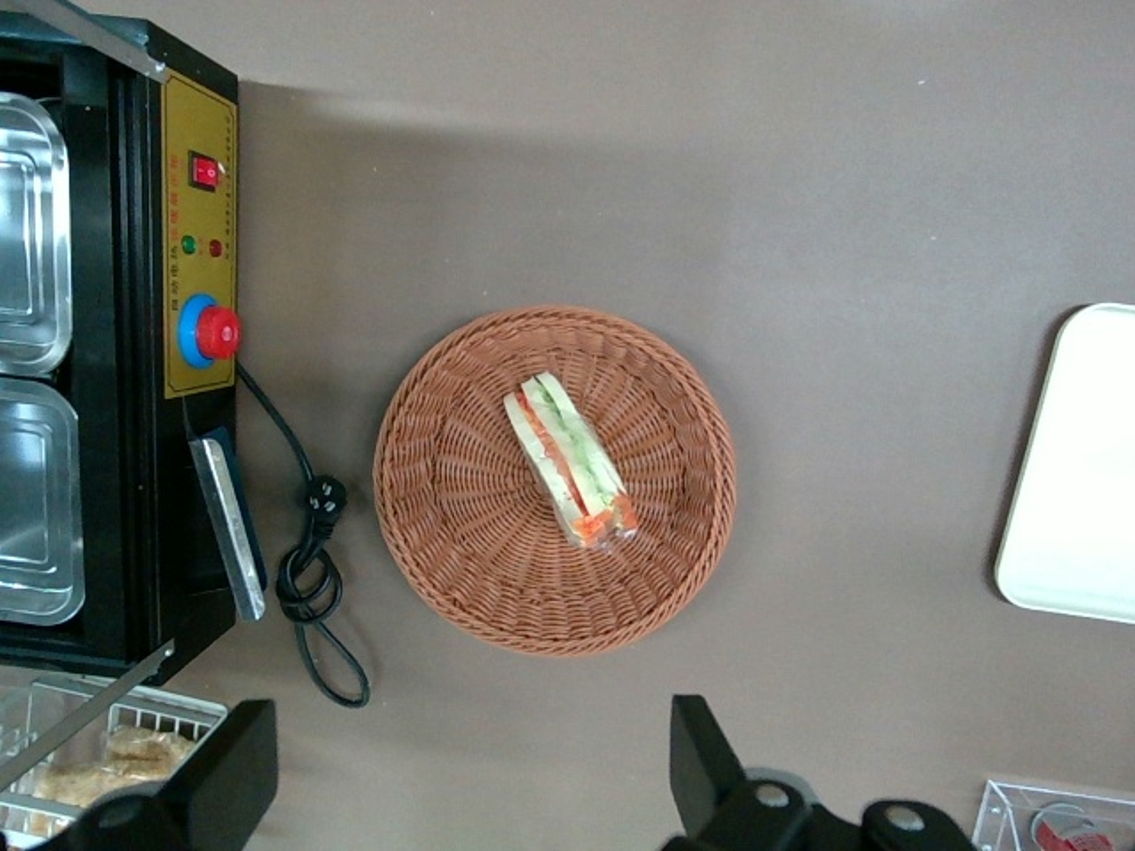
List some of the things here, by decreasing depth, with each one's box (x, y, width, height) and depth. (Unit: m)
packaged bread: [28, 727, 167, 110]; 0.640 m
round wicker tray: [372, 307, 364, 349]; 0.612 m
white tray: [997, 303, 138, 319]; 0.588 m
clear plastic lid: [0, 378, 85, 248]; 0.505 m
wrapped sandwich: [504, 372, 133, 176]; 0.480 m
clear plastic lid: [0, 92, 73, 284]; 0.468 m
black toaster oven: [0, 14, 239, 669]; 0.467 m

